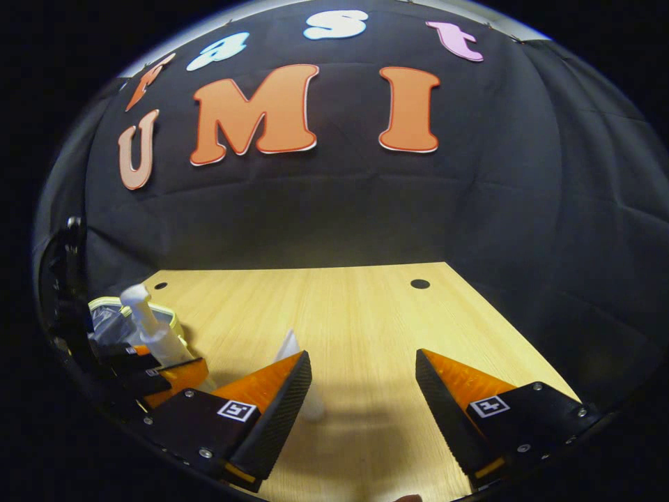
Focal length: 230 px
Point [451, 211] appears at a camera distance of 23 in.
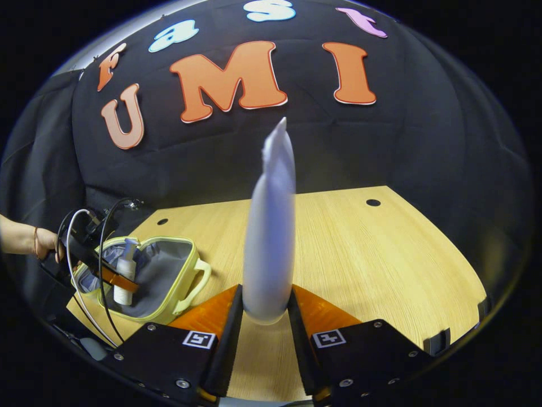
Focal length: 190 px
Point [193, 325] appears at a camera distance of 3 in.
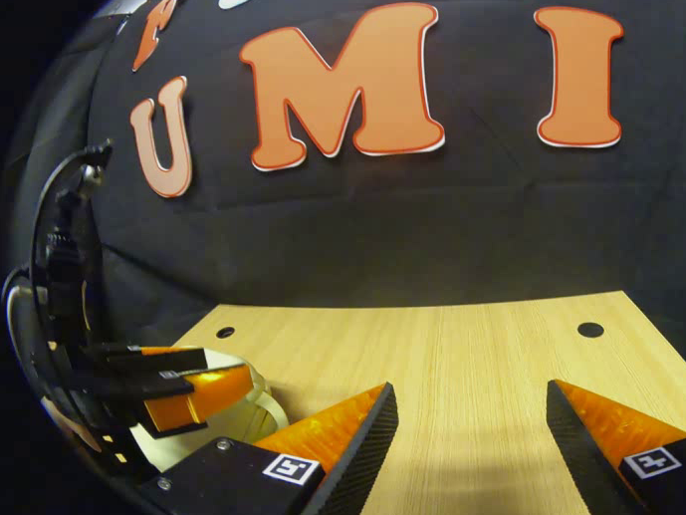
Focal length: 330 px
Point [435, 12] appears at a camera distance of 14 in.
